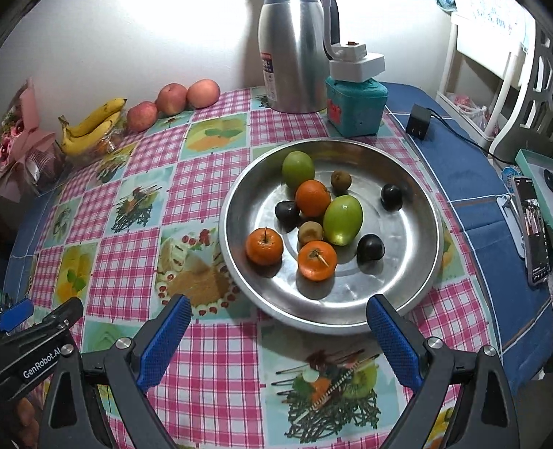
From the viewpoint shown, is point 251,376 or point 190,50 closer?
point 251,376

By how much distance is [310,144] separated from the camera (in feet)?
0.901

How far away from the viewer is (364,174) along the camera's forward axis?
0.270m

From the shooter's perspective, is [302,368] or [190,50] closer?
[302,368]

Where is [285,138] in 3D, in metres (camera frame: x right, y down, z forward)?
(0.014, -0.134, 0.330)

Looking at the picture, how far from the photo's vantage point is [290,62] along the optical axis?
29.4 centimetres

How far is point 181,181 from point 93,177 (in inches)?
10.34

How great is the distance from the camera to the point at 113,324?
0.647ft

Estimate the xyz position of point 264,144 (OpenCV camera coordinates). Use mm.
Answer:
(-18, -123, 327)

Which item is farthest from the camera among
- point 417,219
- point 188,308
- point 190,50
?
point 190,50

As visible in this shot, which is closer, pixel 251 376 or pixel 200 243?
pixel 251 376

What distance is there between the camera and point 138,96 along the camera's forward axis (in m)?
0.423

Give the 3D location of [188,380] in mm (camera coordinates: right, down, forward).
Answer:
(-84, 145, 161)

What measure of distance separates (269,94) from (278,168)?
19.8 centimetres

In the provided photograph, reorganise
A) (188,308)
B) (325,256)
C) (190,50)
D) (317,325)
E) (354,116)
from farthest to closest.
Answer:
(190,50), (354,116), (325,256), (317,325), (188,308)

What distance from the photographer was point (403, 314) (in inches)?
5.97

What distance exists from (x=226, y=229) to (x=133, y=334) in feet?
0.535

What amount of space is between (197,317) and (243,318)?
0.049 metres

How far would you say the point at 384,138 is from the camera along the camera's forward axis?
31.9cm

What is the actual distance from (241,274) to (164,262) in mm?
114

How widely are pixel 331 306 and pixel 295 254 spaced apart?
0.065m

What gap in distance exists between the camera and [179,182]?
30.6 cm

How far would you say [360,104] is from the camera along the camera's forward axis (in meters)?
0.265
